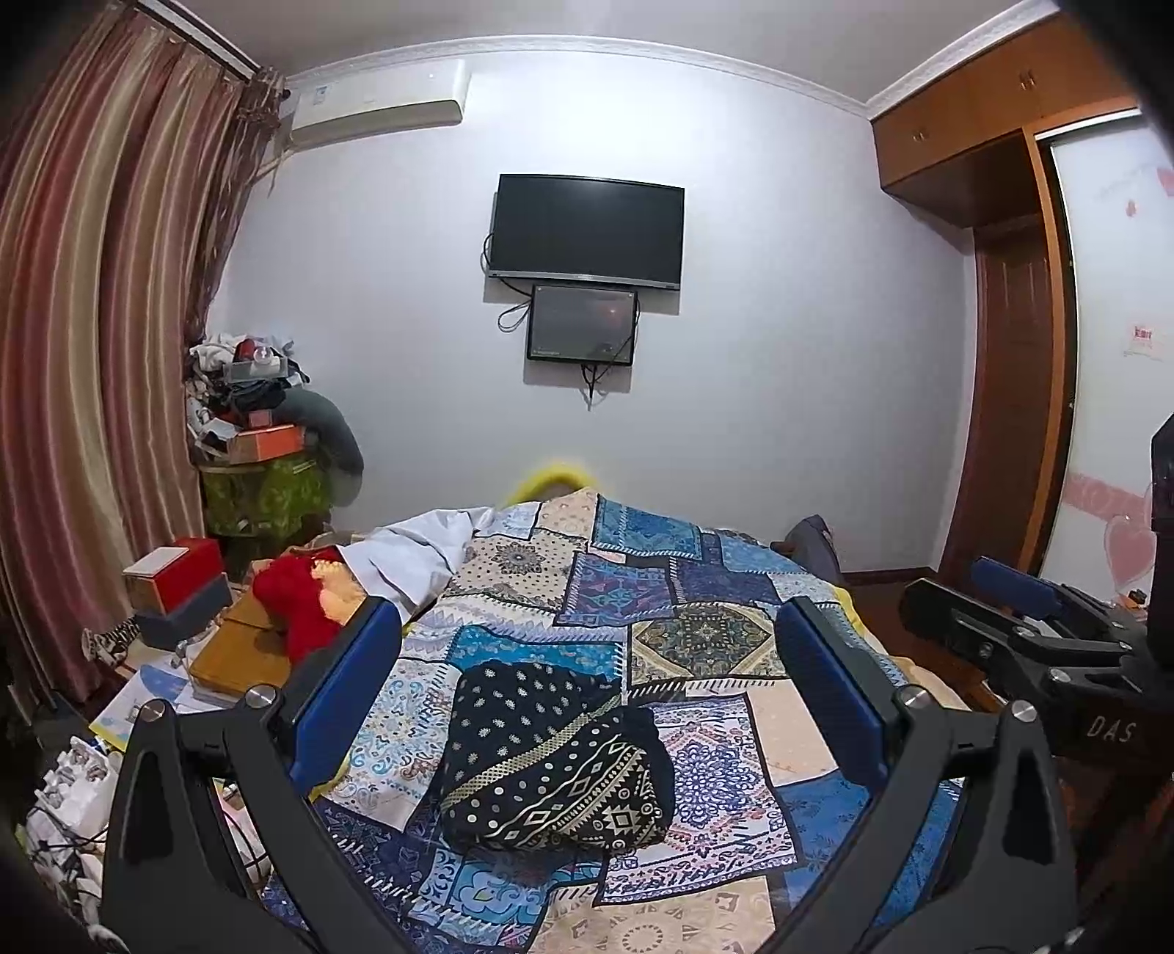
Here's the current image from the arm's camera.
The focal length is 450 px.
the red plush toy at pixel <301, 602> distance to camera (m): 0.59
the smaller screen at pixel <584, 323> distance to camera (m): 1.65
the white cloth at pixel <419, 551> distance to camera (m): 0.88
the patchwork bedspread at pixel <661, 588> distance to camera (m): 0.84
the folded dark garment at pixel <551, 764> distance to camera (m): 0.38
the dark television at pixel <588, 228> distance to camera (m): 1.58
